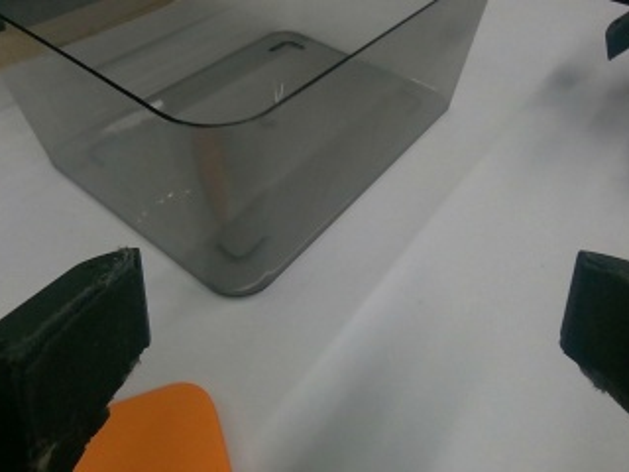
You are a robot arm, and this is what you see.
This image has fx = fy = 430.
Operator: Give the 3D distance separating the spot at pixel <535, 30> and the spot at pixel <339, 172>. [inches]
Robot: I get 12.5in.
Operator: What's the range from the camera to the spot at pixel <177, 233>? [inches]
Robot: Estimated at 7.0in.
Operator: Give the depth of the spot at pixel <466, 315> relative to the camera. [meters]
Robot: The camera is 0.199m from the spot at pixel <466, 315>.
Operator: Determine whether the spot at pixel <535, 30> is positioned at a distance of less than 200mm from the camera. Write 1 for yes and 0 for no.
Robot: 0
